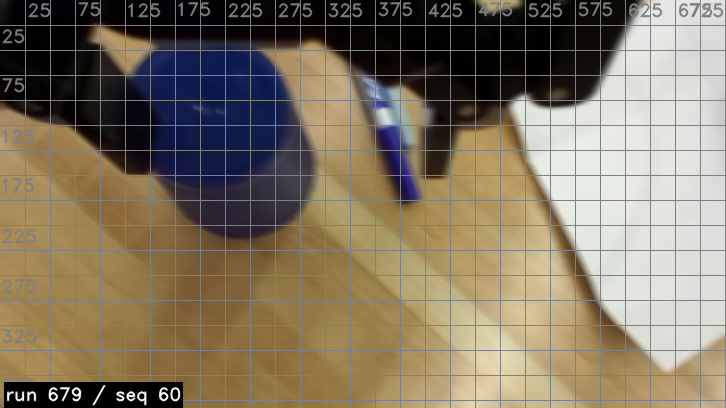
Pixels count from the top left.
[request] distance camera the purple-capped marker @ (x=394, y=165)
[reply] The purple-capped marker @ (x=394, y=165) sits about 284 millimeters away.
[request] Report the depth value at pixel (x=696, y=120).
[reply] Depth: 322 millimeters.
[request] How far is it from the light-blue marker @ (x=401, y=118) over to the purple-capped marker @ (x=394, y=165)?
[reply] That's roughly 29 millimeters.
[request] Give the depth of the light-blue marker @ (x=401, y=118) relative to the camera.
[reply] 290 millimeters or so.
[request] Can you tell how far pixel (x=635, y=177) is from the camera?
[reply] Pixel (x=635, y=177) sits about 310 millimeters away.
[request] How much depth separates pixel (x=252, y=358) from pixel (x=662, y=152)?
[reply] Looks like 49 millimeters.
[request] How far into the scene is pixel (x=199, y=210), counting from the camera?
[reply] 235 millimeters or so.
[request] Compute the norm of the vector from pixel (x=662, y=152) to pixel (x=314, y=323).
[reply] Close to 248 millimeters.
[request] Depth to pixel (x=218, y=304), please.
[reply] 269 millimeters, roughly.
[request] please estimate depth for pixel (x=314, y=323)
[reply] About 273 millimeters from the camera.
